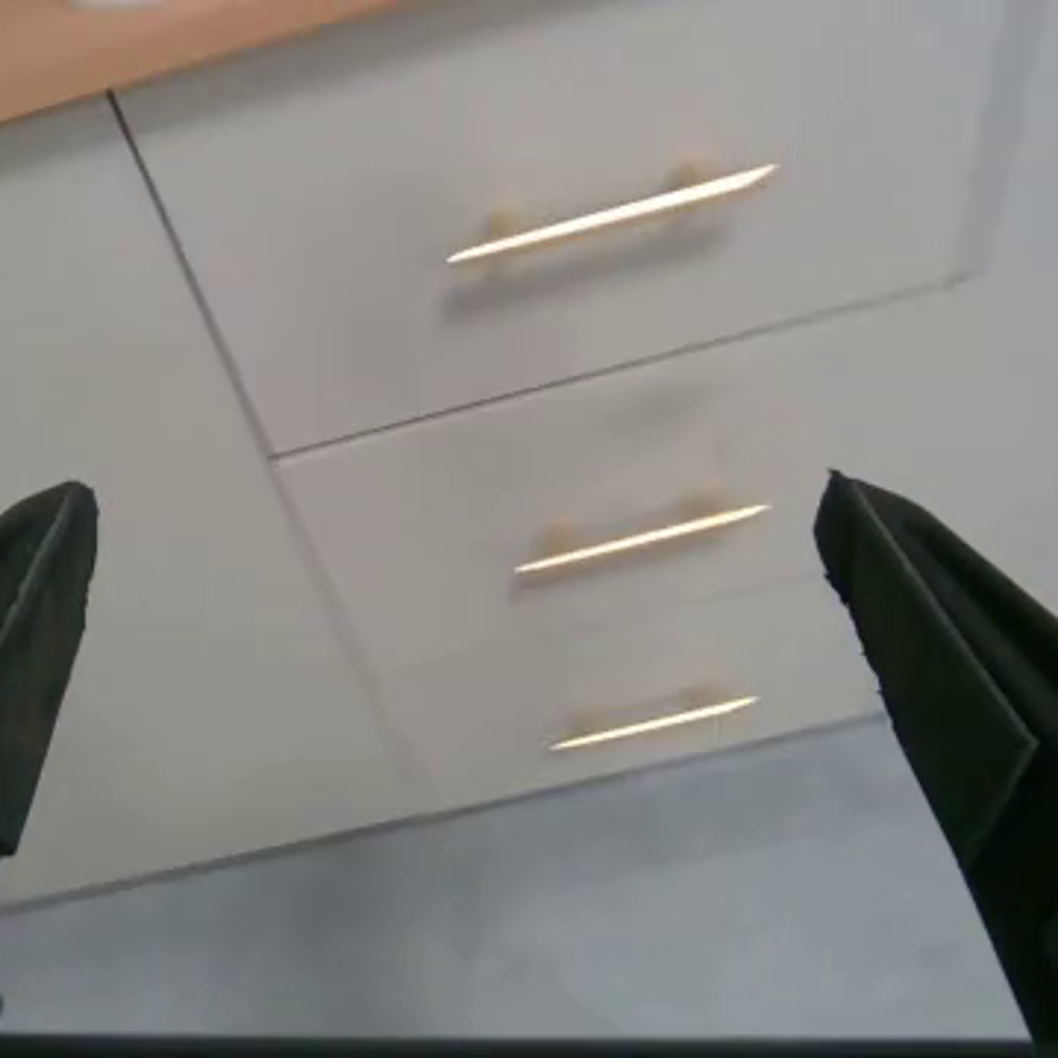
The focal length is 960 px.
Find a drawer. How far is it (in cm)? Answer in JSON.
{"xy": [342, 148], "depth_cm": 41.9}
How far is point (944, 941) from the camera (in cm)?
77.6
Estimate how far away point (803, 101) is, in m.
0.43
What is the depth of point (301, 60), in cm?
39.0
